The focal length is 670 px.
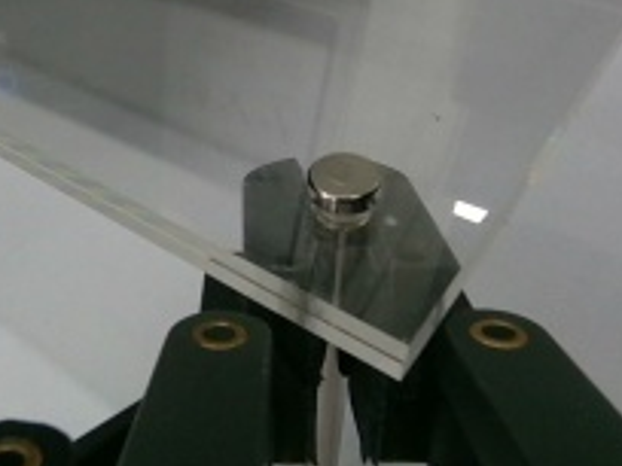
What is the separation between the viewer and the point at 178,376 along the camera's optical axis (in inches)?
2.55

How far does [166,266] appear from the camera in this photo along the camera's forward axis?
0.492 ft

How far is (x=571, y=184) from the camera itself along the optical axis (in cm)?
14.6

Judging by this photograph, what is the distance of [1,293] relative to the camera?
0.499 feet

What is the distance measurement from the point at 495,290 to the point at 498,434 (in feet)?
0.263

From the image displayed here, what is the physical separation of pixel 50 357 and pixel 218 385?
0.093 metres

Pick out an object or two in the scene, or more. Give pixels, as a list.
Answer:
- post (324, 440)

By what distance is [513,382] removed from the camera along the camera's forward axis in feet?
0.212

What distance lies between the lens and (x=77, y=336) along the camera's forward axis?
0.472 feet

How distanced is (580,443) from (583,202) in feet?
0.318

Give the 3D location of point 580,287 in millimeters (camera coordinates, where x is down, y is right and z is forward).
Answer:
(10, 52, 135)

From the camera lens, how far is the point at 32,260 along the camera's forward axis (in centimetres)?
15.6

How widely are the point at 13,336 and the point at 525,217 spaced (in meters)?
0.115

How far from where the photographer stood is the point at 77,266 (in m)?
0.153

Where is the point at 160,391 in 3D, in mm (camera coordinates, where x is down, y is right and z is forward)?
(15, -14, 62)
